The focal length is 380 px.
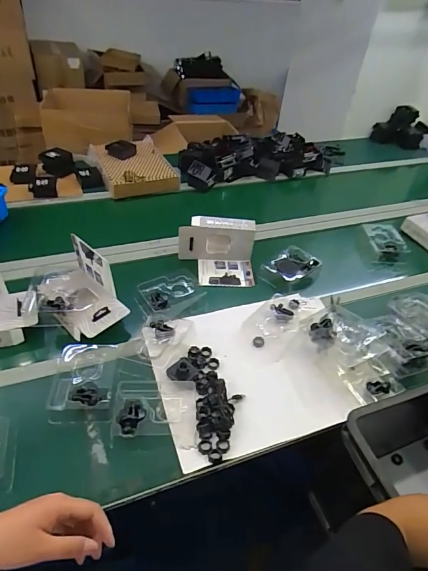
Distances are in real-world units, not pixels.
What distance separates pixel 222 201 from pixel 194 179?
0.163m

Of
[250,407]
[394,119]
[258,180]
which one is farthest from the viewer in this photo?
[394,119]

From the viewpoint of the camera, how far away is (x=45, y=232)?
54.10 inches

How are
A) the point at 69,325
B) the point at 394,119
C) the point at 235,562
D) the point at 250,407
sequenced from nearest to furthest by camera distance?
the point at 250,407 → the point at 69,325 → the point at 235,562 → the point at 394,119

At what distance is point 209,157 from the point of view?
153.4 cm

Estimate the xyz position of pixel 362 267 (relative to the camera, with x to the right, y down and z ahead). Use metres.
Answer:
(0.523, -0.064, 1.333)

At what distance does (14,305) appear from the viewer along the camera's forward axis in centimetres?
92.0

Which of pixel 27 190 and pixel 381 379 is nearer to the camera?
pixel 381 379

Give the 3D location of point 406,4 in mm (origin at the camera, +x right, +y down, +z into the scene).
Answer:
(850, -1242, 1676)

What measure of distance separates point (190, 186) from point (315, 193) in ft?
2.016

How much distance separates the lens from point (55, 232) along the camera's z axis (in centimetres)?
137.7

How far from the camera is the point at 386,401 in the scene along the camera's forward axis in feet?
2.465

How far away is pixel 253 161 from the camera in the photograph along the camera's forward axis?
155.8cm

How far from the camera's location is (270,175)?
5.224ft

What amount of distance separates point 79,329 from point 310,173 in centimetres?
121.8

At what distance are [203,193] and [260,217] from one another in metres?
0.365

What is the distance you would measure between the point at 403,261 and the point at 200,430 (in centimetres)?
88.9

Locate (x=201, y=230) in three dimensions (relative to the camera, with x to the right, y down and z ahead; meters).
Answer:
(-0.037, -0.160, 1.090)

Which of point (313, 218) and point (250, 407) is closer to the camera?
point (250, 407)

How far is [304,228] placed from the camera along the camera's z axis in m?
1.345

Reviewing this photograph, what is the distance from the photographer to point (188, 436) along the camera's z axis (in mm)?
730
